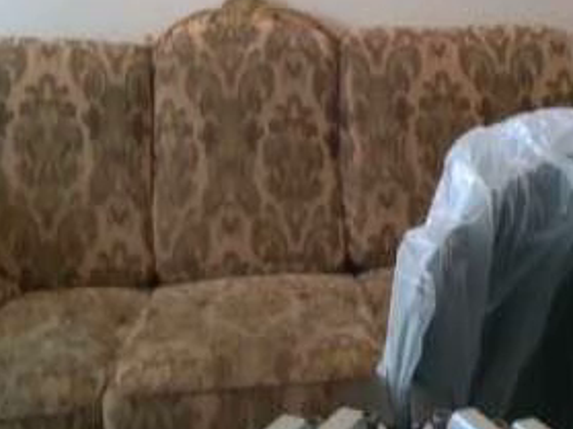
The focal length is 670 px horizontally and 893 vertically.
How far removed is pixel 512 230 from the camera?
0.243 meters

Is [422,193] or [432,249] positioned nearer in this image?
[432,249]

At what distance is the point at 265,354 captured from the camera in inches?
52.14

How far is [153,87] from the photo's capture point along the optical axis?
1.879m

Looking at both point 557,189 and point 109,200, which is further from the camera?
point 109,200

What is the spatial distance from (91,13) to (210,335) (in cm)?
104.9

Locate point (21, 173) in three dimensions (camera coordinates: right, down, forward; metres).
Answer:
(-0.690, -0.084, 1.821)

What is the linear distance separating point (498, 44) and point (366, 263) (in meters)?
0.613

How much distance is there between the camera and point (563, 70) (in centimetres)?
185.8

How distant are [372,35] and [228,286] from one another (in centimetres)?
66.8

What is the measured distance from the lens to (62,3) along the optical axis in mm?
2090

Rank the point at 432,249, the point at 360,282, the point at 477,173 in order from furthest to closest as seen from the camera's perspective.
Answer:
the point at 360,282
the point at 477,173
the point at 432,249

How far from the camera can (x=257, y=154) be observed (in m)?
1.852

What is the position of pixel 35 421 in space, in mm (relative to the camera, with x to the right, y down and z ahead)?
(-453, 281, 1277)

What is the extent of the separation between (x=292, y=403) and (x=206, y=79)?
0.846 m

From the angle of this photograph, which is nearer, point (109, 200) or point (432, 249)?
point (432, 249)

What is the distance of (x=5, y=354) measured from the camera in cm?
139.4

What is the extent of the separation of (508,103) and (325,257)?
58.9cm

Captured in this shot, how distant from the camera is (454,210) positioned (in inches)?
9.39

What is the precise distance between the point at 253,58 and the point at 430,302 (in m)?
1.689

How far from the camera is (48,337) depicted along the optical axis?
1.468 metres

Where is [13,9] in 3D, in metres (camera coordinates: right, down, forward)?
(-0.822, -0.469, 2.090)

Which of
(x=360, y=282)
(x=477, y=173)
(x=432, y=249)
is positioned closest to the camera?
(x=432, y=249)
